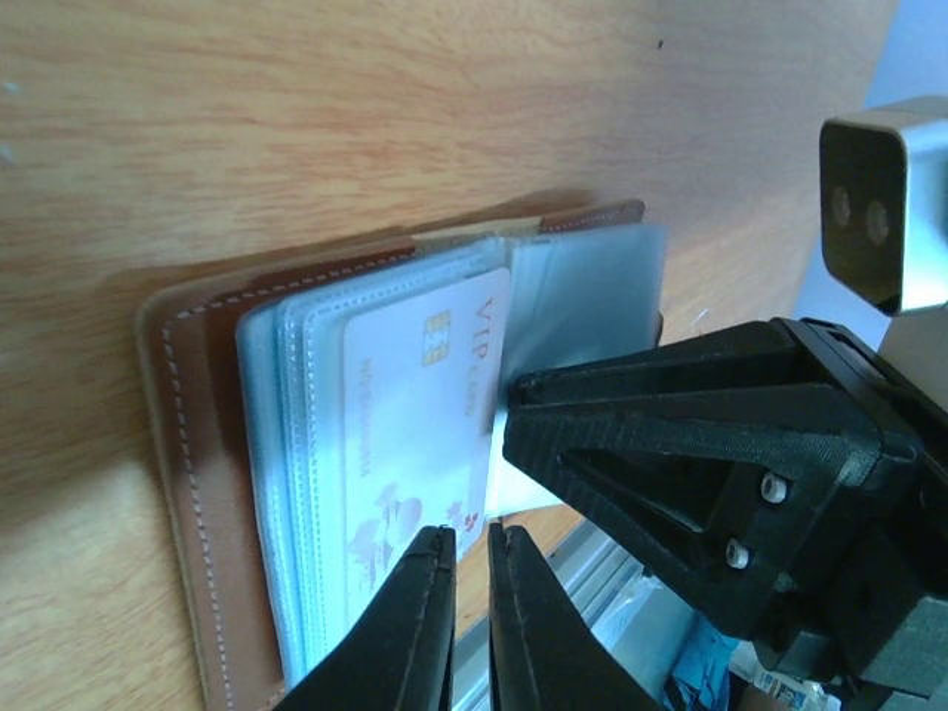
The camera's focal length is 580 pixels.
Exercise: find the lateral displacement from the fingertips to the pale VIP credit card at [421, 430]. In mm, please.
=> left by 12 millimeters
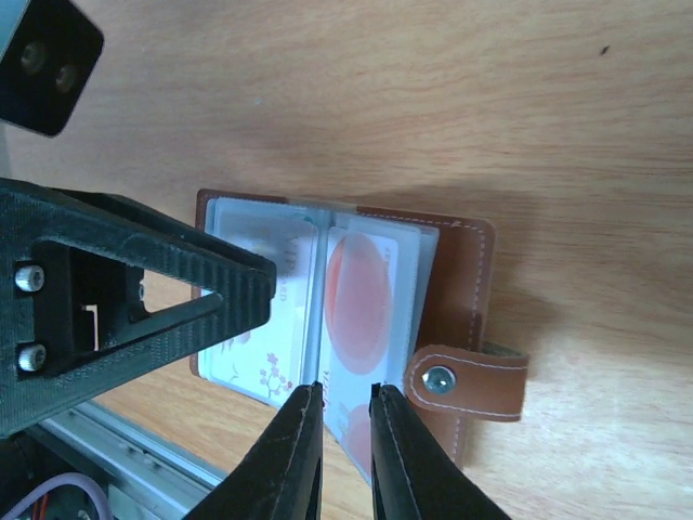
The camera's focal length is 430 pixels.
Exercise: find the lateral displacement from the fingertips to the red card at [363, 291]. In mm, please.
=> right by 6 millimeters
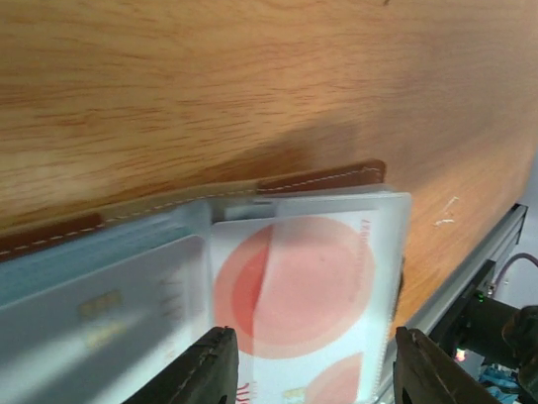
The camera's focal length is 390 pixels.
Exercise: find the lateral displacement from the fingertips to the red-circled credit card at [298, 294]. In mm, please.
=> left by 6 millimeters
